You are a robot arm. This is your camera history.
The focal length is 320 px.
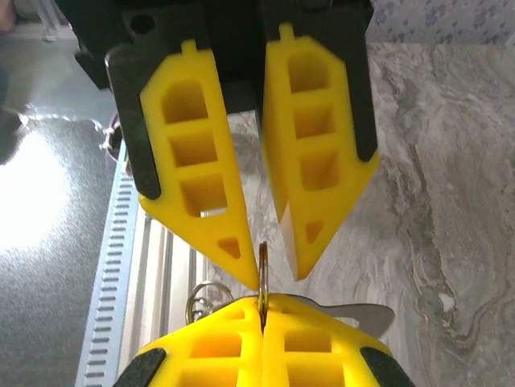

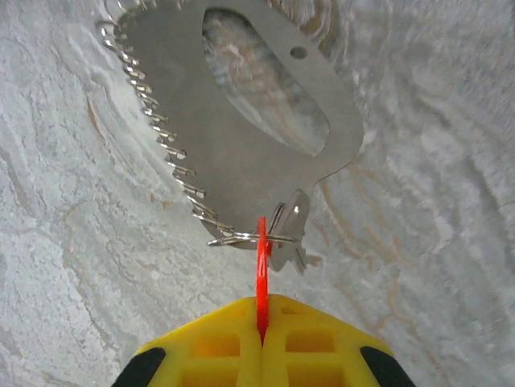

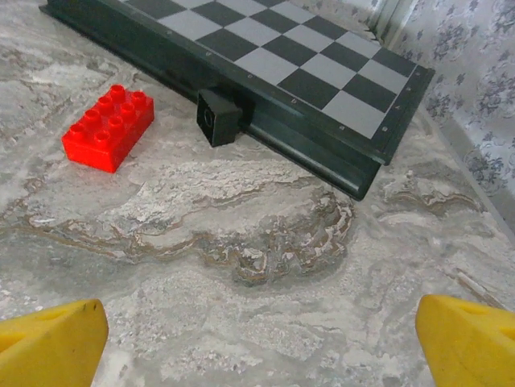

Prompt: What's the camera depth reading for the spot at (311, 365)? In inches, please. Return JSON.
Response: {"result_in": 6.2}

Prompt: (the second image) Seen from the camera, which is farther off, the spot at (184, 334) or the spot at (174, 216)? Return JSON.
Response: {"result": "spot at (174, 216)"}

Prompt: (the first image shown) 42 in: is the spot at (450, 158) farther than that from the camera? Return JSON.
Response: {"result": false}

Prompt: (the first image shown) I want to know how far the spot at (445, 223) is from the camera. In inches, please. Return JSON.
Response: {"result_in": 17.2}

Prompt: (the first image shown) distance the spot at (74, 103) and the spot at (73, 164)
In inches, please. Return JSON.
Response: {"result_in": 4.8}

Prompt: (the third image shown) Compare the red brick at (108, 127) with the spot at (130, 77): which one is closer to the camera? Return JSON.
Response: {"result": "red brick at (108, 127)"}

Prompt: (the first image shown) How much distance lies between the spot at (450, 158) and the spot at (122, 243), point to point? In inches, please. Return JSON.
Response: {"result_in": 19.9}

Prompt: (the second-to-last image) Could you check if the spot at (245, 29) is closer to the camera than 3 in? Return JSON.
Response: {"result": false}

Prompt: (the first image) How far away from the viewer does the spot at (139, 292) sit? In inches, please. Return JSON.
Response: {"result_in": 14.3}

